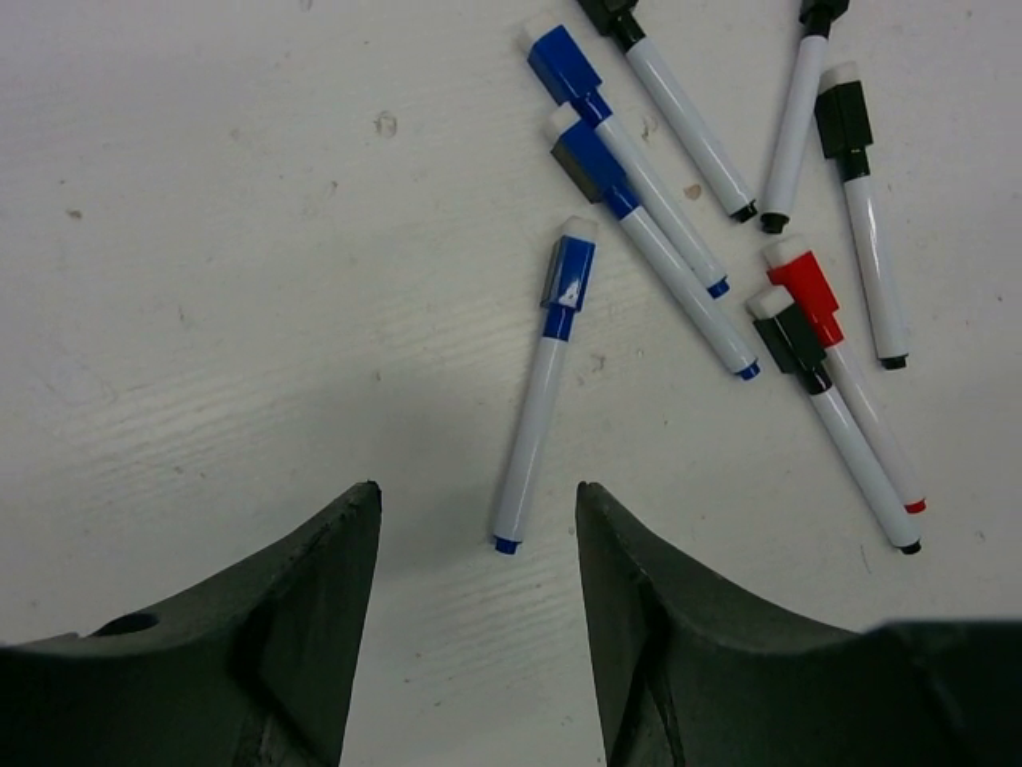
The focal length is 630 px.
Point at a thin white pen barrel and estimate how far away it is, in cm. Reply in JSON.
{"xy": [676, 104], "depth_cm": 21.1}
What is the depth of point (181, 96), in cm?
19.0
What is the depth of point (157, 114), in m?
0.19
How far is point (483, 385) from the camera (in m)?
0.21
